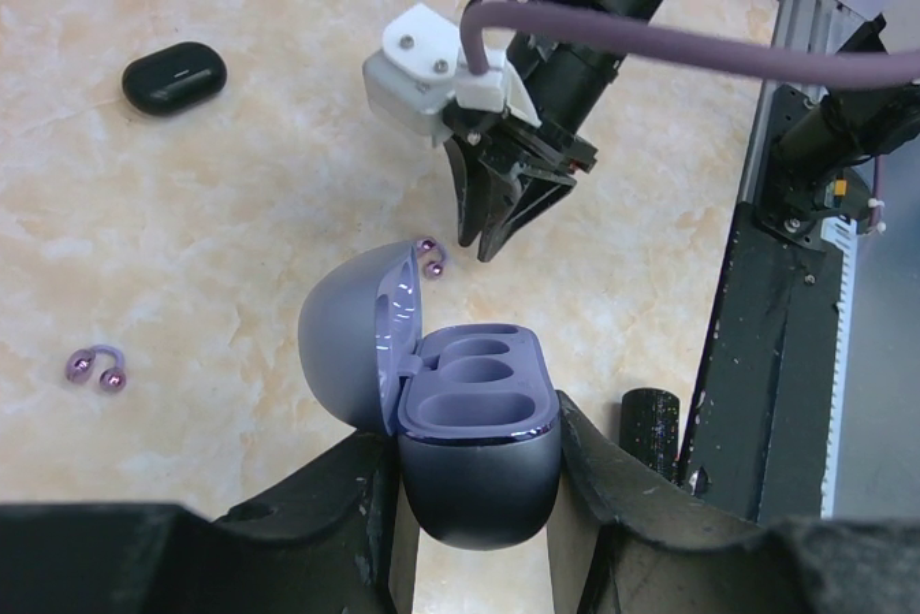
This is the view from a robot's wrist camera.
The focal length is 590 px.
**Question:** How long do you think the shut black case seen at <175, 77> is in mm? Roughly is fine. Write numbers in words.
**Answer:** sixty-four millimetres

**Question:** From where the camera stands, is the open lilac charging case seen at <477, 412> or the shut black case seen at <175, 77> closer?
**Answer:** the open lilac charging case

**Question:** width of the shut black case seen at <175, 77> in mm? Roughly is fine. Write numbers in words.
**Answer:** forty-one millimetres

